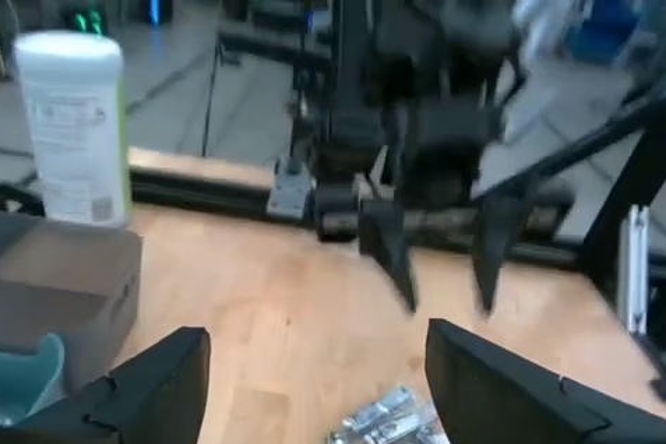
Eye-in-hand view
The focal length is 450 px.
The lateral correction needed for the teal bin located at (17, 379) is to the left.
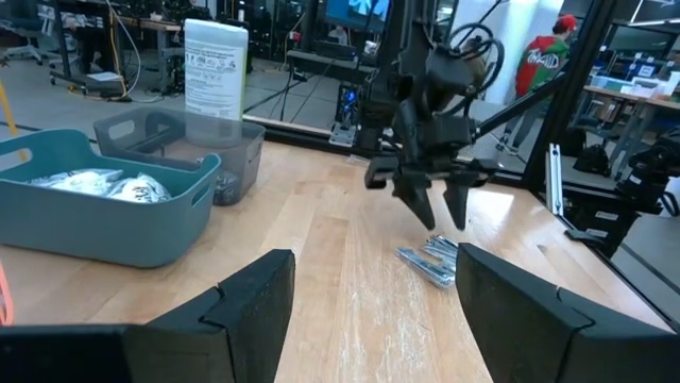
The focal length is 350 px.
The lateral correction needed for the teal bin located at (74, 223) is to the left.
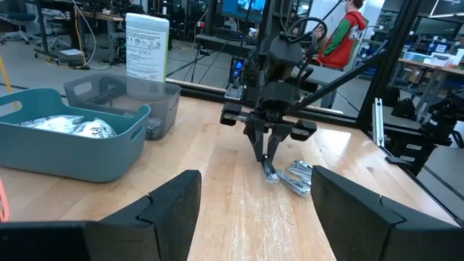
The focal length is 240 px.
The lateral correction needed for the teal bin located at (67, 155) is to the left.
